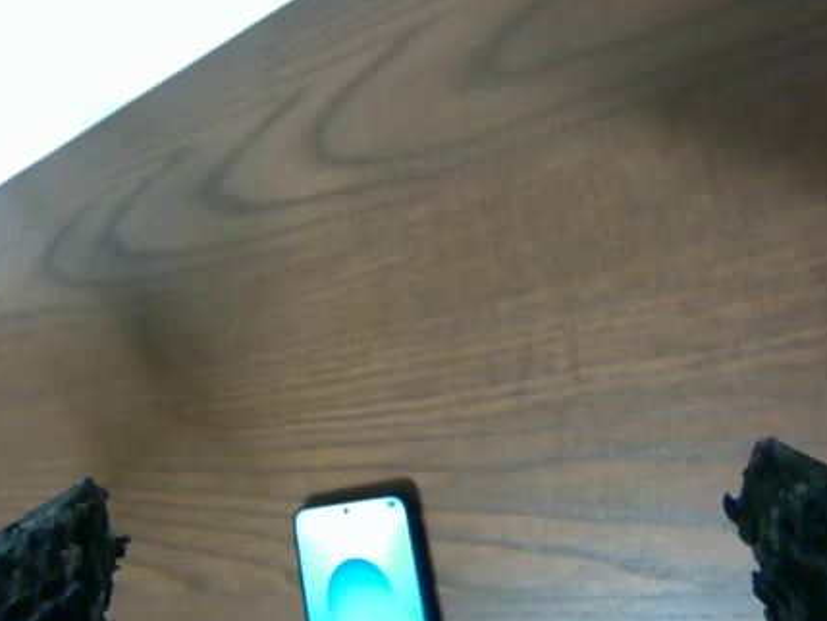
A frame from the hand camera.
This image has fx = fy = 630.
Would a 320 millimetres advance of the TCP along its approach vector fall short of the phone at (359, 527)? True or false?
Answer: False
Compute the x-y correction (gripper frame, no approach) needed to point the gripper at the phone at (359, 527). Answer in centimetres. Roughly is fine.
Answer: Left 2 centimetres and down 16 centimetres
